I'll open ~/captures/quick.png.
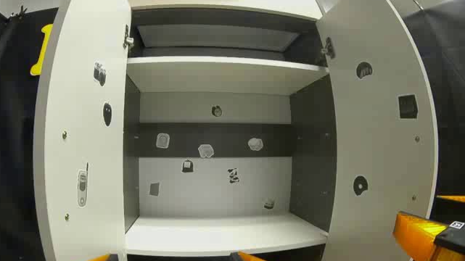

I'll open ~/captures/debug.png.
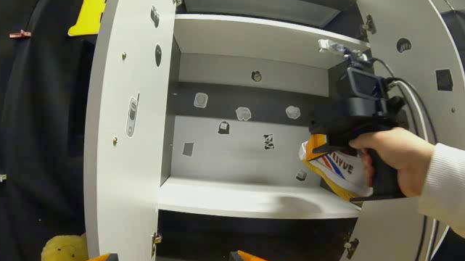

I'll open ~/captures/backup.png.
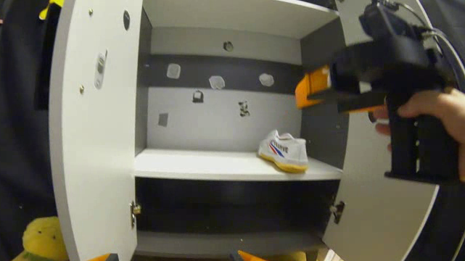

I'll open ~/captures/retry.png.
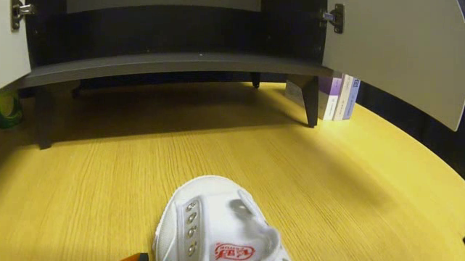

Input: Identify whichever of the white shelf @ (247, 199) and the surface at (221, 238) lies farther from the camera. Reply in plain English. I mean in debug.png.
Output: The surface at (221, 238) is the more distant one.
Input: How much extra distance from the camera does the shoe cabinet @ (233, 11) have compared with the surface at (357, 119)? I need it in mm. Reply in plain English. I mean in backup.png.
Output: 91 mm, approximately.
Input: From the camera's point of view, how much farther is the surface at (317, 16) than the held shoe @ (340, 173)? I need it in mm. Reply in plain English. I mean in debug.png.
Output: The surface at (317, 16) is 350 mm farther back.
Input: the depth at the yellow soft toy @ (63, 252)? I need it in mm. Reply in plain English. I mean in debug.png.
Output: Roughly 442 mm from the viewpoint.
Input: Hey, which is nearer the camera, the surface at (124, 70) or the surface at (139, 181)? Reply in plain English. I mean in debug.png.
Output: The surface at (124, 70).
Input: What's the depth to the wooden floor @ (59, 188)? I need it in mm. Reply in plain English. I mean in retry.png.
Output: 211 mm, roughly.
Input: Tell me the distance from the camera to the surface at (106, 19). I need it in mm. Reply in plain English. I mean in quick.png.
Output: About 295 mm from the camera.
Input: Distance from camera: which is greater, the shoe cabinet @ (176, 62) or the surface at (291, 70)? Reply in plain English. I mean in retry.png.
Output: That would be the surface at (291, 70).
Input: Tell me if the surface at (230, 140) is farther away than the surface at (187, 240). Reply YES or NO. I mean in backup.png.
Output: YES.
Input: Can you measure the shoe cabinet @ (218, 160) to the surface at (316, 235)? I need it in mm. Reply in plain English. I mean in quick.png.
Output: It's about 379 mm.
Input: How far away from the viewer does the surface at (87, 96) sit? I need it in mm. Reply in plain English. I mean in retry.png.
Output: Roughly 481 mm.
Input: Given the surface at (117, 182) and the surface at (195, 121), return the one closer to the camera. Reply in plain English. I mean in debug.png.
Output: The surface at (117, 182), by the look of it.
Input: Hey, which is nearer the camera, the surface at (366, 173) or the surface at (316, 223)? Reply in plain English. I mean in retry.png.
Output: It looks like the surface at (316, 223) is nearer.
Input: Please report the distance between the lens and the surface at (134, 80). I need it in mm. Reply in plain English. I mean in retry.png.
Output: I'd say 546 mm.
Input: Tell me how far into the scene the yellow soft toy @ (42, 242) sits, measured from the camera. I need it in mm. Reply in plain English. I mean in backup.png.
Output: It's roughly 399 mm from the lens.
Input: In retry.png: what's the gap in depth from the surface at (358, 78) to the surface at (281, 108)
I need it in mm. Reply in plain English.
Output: It's 202 mm deeper.
